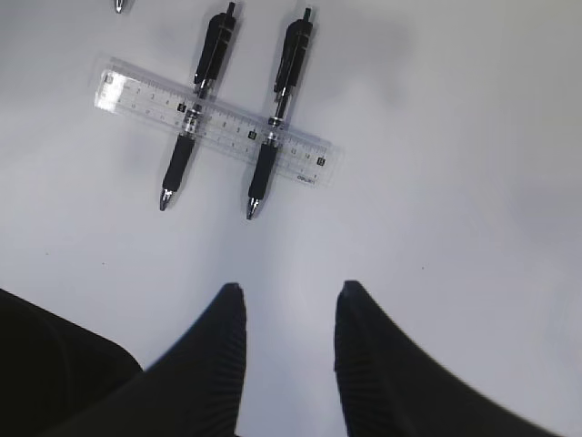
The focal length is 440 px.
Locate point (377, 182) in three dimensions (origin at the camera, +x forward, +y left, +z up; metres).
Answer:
(0.318, -0.061, 0.013)

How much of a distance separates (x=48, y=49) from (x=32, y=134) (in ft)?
0.192

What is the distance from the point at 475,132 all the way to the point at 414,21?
8.7 cm

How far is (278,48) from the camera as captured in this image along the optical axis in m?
0.306

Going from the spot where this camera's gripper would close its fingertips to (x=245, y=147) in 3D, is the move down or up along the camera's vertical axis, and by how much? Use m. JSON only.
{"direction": "up", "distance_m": 0.063}

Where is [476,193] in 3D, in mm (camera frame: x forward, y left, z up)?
(319, -131, 5)

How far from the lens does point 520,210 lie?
320mm

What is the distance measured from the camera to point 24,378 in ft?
1.090

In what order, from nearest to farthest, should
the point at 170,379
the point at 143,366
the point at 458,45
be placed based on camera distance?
the point at 170,379 < the point at 458,45 < the point at 143,366

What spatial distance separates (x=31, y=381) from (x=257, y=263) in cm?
19.0

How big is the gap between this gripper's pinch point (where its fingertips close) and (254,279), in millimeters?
209

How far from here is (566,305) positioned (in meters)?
0.329

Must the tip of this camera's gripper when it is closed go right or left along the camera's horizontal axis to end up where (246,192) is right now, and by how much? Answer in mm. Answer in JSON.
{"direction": "left", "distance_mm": 31}

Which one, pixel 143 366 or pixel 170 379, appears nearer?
pixel 170 379

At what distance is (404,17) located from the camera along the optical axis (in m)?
0.304

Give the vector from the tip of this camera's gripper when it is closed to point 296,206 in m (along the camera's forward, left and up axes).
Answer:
(0.198, -0.004, 0.022)

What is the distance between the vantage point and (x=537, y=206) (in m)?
0.320

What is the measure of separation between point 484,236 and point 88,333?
0.296m

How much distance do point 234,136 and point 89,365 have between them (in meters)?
0.200

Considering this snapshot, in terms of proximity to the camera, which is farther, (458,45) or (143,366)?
(143,366)

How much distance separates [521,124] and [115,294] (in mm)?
313

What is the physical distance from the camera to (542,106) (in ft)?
1.021

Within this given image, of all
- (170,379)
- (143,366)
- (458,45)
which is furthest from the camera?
(143,366)

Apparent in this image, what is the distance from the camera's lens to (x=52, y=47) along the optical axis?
0.999 feet

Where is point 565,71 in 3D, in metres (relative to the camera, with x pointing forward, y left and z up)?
(0.308, -0.187, 0.089)

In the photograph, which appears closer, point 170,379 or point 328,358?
point 170,379

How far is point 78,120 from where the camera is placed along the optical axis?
12.22 inches
